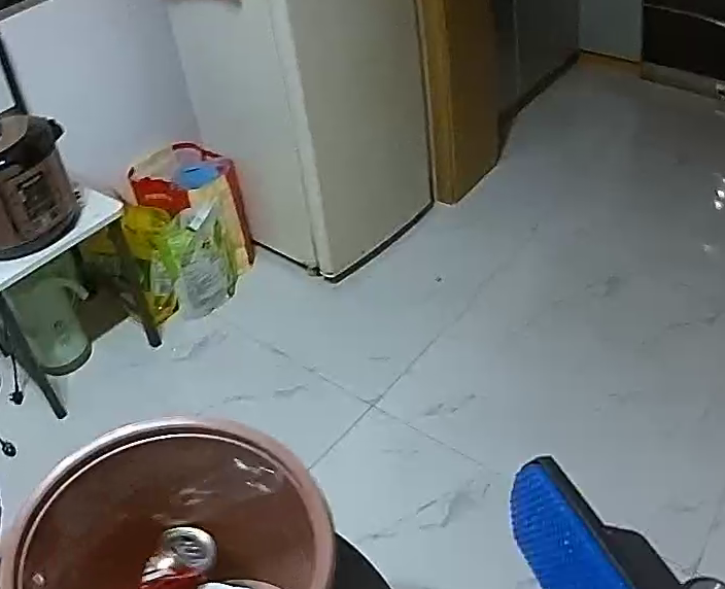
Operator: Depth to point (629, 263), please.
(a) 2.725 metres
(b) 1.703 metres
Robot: b
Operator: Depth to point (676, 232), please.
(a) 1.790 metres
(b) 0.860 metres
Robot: a
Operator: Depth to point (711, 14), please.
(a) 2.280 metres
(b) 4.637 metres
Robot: a
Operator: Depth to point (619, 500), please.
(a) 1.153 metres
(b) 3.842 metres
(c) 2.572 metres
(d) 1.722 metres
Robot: a
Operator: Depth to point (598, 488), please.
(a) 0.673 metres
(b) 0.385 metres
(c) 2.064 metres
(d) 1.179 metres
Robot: d
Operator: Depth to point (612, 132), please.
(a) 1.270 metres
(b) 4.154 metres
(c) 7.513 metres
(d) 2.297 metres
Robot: d
